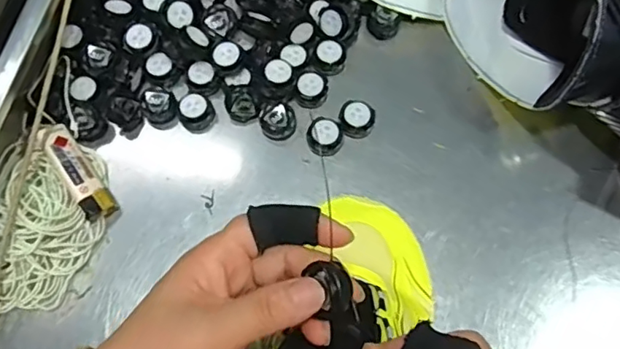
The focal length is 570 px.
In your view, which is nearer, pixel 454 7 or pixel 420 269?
pixel 420 269

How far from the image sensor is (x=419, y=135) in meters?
0.446

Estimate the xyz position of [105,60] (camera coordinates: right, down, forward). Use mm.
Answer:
(-155, -87, 430)

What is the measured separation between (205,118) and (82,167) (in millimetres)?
96

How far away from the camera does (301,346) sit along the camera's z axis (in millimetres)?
332

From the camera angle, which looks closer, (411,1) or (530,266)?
(530,266)

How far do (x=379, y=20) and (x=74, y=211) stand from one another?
10.93 inches

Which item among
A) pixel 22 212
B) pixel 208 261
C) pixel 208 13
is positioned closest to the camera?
pixel 208 261

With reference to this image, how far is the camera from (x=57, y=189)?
1.339 feet

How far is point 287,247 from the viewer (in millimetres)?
299

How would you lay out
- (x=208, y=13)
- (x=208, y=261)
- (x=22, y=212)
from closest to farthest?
1. (x=208, y=261)
2. (x=22, y=212)
3. (x=208, y=13)

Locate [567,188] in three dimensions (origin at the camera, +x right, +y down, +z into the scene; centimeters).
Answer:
(19.7, 1.1, 43.4)

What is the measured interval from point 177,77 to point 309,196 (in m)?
0.143

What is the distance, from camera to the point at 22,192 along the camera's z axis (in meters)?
0.399

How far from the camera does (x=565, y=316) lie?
40.6 cm

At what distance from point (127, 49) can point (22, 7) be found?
7.8 cm

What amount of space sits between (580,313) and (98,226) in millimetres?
352

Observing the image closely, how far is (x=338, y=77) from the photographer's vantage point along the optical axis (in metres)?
0.465

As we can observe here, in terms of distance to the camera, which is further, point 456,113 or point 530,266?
point 456,113

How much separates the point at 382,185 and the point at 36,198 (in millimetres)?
252

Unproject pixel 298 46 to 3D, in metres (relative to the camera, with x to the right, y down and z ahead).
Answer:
(-0.009, -0.102, 0.453)

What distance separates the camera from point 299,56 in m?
0.450

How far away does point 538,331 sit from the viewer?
0.402m
